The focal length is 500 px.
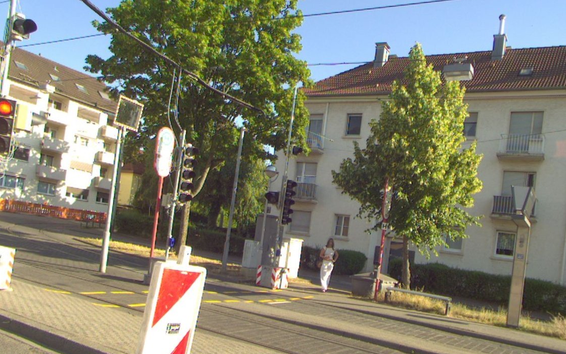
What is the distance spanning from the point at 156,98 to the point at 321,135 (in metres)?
11.1

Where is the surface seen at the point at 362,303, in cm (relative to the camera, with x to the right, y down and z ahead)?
(224, 343, 1372)

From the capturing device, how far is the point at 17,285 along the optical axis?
8.74m

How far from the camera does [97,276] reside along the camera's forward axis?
12134mm

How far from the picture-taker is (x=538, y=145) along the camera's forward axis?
24.2m

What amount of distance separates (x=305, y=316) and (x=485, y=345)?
3.82 m

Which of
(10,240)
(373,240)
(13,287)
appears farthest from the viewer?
(373,240)

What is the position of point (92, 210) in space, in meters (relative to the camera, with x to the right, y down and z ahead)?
(-21.09, 3.61, 55.67)

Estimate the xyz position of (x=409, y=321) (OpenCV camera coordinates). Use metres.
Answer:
(3.10, 3.39, 11.80)

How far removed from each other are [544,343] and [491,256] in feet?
47.1

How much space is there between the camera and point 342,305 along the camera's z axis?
43.2 feet

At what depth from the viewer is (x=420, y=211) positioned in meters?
15.4

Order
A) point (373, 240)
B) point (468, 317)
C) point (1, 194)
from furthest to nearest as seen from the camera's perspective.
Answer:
point (1, 194) → point (373, 240) → point (468, 317)

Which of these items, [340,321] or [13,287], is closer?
[13,287]

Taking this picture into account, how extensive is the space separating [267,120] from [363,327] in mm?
12431

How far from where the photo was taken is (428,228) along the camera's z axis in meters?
15.3

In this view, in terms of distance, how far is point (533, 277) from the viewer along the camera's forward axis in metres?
23.3

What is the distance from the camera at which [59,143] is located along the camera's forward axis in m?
51.6

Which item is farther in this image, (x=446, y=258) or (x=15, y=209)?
(x=15, y=209)

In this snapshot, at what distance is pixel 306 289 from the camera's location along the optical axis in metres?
15.6

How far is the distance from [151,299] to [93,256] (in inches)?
352

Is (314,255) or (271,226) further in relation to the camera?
(314,255)

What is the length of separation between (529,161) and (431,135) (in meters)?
13.2
